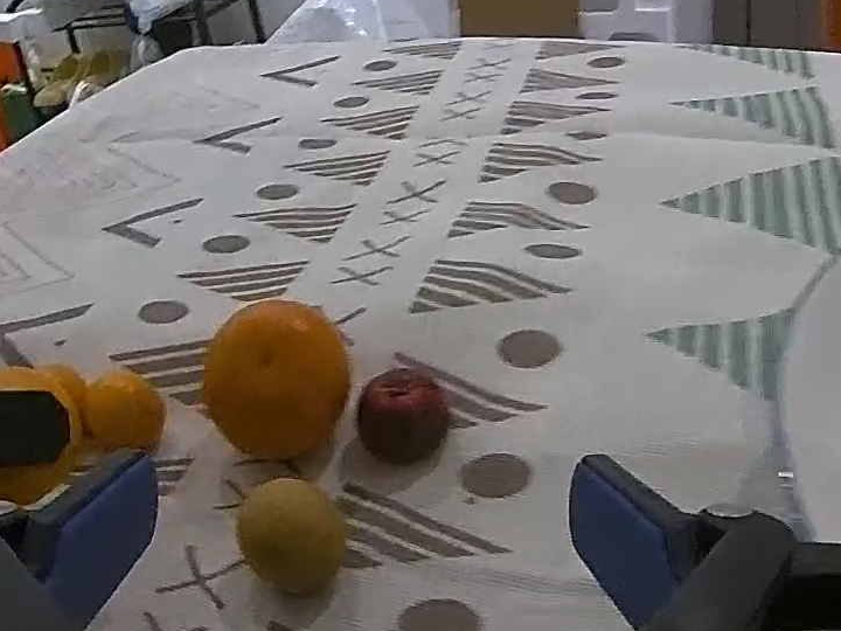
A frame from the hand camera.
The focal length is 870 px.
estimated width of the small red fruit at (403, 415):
2.4 centimeters
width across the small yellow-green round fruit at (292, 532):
2.8 centimeters
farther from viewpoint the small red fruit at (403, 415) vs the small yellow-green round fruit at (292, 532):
the small red fruit
